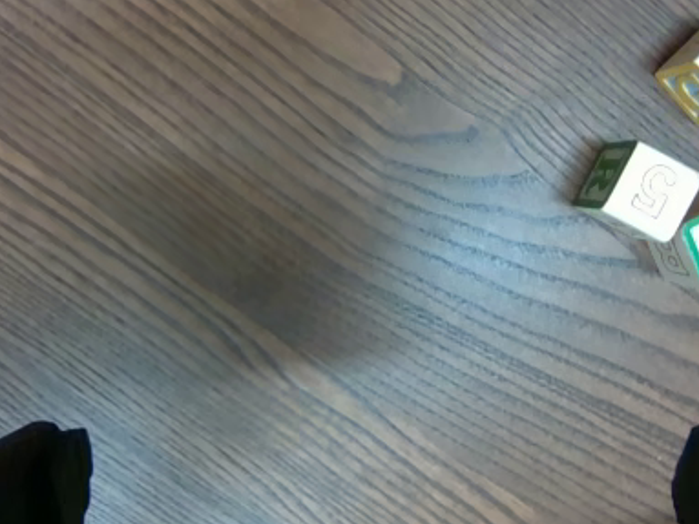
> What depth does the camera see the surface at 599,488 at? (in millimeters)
271
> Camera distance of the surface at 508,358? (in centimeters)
26
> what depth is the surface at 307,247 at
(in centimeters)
25
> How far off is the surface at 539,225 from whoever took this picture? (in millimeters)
255
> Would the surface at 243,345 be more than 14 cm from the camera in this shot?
yes
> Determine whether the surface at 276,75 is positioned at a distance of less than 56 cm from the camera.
yes
